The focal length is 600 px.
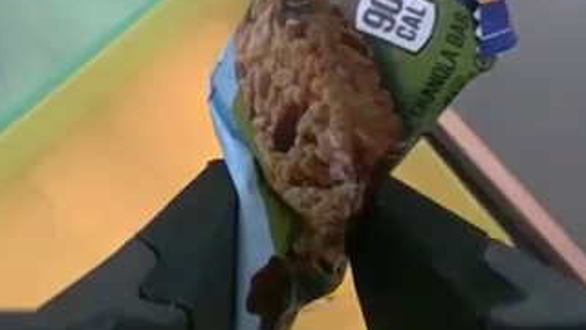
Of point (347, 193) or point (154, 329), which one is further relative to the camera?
point (347, 193)

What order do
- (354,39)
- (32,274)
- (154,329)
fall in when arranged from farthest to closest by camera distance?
1. (32,274)
2. (354,39)
3. (154,329)

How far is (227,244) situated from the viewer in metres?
0.082

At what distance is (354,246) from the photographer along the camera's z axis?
100 mm

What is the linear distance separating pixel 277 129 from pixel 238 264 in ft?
0.066

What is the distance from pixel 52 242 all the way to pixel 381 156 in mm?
231

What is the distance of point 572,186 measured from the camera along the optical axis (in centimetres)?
33.5

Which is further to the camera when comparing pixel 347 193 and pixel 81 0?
pixel 81 0

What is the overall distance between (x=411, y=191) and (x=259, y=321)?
0.030 meters

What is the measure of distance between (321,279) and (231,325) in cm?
1.5

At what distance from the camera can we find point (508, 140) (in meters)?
0.326

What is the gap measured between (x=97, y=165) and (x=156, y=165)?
28 mm

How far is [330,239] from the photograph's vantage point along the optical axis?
0.087 m

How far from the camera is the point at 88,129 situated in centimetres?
27.4

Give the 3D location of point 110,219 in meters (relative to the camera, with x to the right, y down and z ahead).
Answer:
(-0.086, 0.025, 0.277)

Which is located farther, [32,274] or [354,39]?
[32,274]

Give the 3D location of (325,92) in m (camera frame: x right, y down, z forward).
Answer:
(0.004, -0.009, 0.077)

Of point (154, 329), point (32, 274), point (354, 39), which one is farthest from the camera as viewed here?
point (32, 274)

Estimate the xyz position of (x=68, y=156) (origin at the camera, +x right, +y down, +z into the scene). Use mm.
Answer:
(-106, -4, 273)

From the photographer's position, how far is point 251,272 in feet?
0.281

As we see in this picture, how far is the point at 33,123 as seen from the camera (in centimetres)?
26.6

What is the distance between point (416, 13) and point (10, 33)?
0.245m

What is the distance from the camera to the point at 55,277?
0.895 feet
